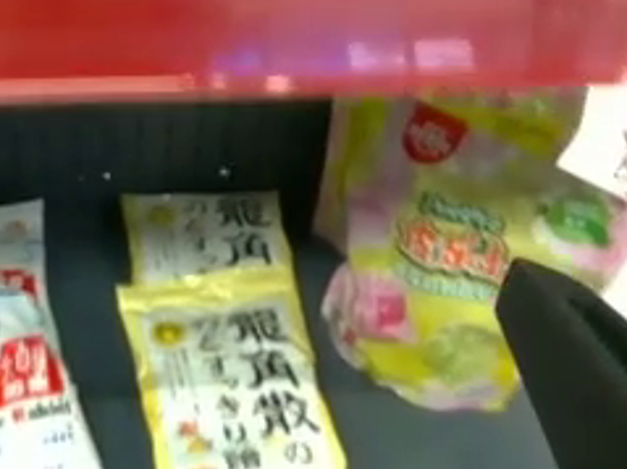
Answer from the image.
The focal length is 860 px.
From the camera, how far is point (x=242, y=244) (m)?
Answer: Roughly 0.656 m from the viewpoint.
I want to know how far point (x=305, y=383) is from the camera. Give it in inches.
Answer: I'd say 23.0 in.
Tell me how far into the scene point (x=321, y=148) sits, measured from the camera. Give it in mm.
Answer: Approximately 696 mm.
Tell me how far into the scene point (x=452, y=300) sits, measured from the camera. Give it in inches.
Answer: Looks like 22.1 in.
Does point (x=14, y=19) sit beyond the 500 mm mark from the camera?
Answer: No
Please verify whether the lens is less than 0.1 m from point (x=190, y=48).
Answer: No
